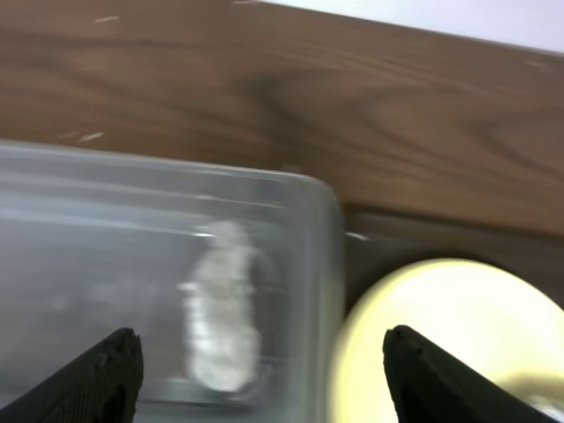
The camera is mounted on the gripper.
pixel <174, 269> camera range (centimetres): 26.5
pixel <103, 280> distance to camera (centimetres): 25.7
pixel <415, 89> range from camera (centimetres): 34.4
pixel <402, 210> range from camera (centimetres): 30.3
